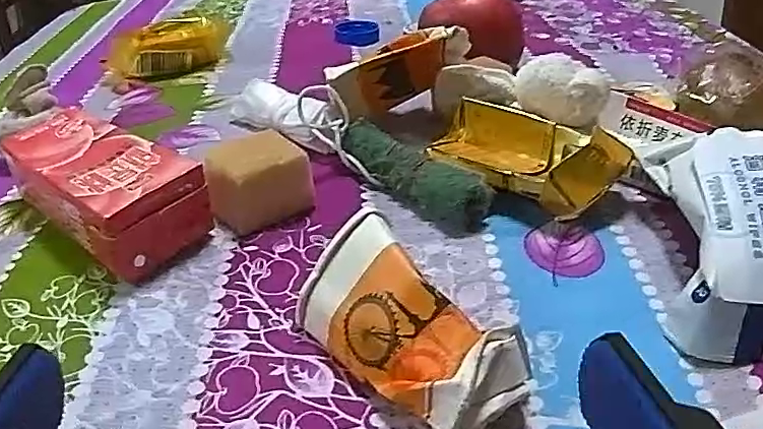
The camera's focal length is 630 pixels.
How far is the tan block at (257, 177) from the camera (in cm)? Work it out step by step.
Real size ≈ 4.6 cm
Edges: (246, 136), (271, 224)
Size in pixels = √((271 − 246)² + (224 − 136)²) = 91 px
Depth = focal length × real size ÷ size in pixels = 630 × 4.6 ÷ 91 = 31.8 cm
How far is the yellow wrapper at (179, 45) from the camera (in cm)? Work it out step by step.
Real size ≈ 10.0 cm
Edges: (108, 60), (226, 36)
Size in pixels = √((226 − 108)² + (60 − 36)²) = 120 px
Depth = focal length × real size ÷ size in pixels = 630 × 10.0 ÷ 120 = 52.5 cm
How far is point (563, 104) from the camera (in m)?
0.32
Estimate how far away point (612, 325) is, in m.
0.22
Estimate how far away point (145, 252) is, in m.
0.27
